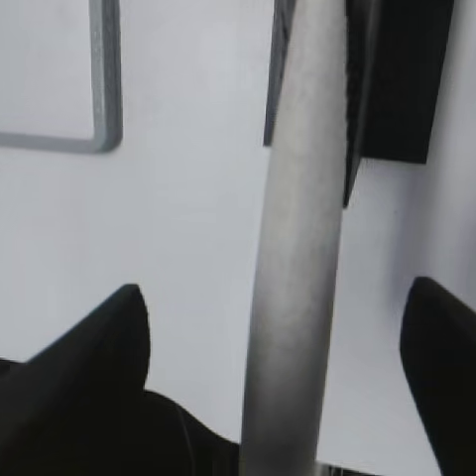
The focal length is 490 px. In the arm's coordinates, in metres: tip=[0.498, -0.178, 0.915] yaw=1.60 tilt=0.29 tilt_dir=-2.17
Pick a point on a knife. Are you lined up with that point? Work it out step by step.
Knife: pixel (299, 198)
Going straight down, the gripper lands at: (277, 322)
Offset right in the image ≈ 0.007 m
Offset up in the image ≈ 0.034 m
Image right, in the arm's axes = (cos(yaw), sin(yaw)) = (cos(1.60), sin(1.60)) = (-0.029, 1.000)
Image up, in the arm's axes = (-sin(yaw), cos(yaw)) = (-1.000, -0.029)
Move = offset right × image right + offset up × image up = 0.007 × (-0.029, 1.000) + 0.034 × (-1.000, -0.029) = (-0.034, 0.006) m
Target = tip + move = (0.498, -0.178) + (-0.034, 0.006) = (0.464, -0.172) m
Length of the move = √((-0.034)² + 0.006²) = 0.035 m
Lined up (within 0.02 m)? 0.035 ≥ 0.02, so no
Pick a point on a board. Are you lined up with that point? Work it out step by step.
Board: pixel (404, 89)
Going straight down, the gripper lands at: (277, 322)
Offset right in the image ≈ 0.032 m
Offset up in the image ≈ 0.056 m
Image right, in the arm's axes = (cos(yaw), sin(yaw)) = (cos(1.60), sin(1.60)) = (-0.029, 1.000)
Image up, in the arm's axes = (-sin(yaw), cos(yaw)) = (-1.000, -0.029)
Move = offset right × image right + offset up × image up = 0.032 × (-0.029, 1.000) + 0.056 × (-1.000, -0.029) = (-0.057, 0.030) m
Target = tip + move = (0.498, -0.178) + (-0.057, 0.030) = (0.441, -0.148) m
Length of the move = √((-0.057)² + 0.030²) = 0.064 m
Lined up (within 0.02 m)? 0.064 ≥ 0.02, so no
